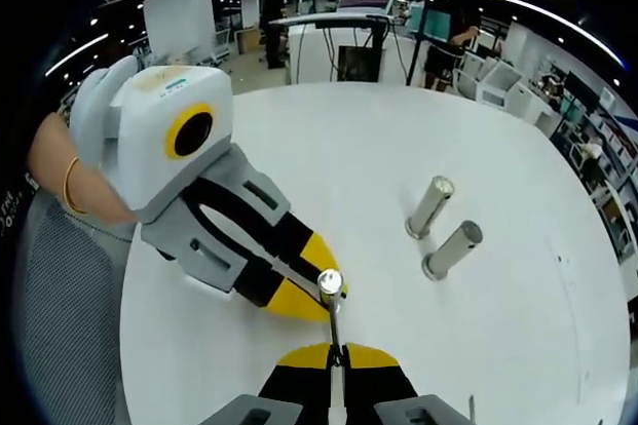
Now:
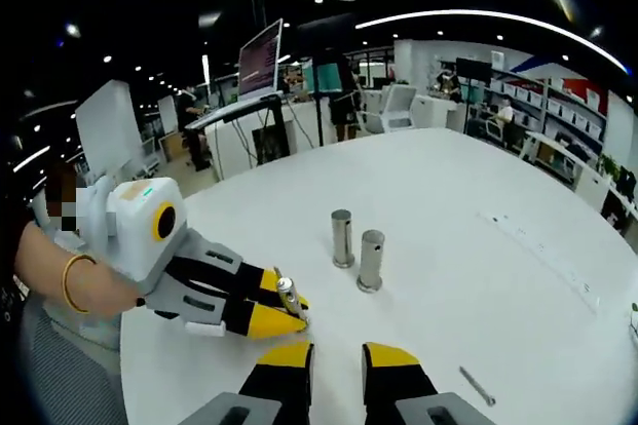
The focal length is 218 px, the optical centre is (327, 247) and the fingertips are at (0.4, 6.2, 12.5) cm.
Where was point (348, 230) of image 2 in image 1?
[442, 204]
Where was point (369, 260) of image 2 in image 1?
[453, 251]
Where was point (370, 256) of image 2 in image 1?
[457, 250]
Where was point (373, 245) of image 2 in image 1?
[468, 242]
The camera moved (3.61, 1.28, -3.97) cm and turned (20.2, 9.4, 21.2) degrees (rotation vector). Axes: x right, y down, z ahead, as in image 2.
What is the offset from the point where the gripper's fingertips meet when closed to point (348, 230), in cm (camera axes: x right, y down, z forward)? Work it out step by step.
In image 1: (442, 204)
Lens distortion: too large to triangulate
Estimated depth ~ 20.9 cm
Right of the camera = (x - centre x) * depth / focal length = (348 - 327) * 20.9 / 218 = 2.0 cm
Down from the camera = (y - centre y) * depth / focal length = (230 - 247) * 20.9 / 218 = -1.6 cm
From the fingertips = (right, down, depth) - fingertips = (2.0, -1.6, 20.9) - (0.4, 6.2, 12.5) = (1.6, -7.8, 8.4) cm
Would the fingertips close on that exact spot? no
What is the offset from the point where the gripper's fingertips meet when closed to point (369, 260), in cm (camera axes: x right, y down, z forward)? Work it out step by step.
In image 1: (453, 251)
Lens distortion: too large to triangulate
Estimated depth ~ 18.7 cm
Right of the camera = (x - centre x) * depth / focal length = (369 - 327) * 18.7 / 218 = 3.6 cm
Down from the camera = (y - centre y) * depth / focal length = (260 - 247) * 18.7 / 218 = 1.1 cm
From the fingertips = (right, down, depth) - fingertips = (3.6, 1.1, 18.7) - (0.4, 6.2, 12.5) = (3.2, -5.1, 6.2) cm
Would the fingertips close on that exact spot? no
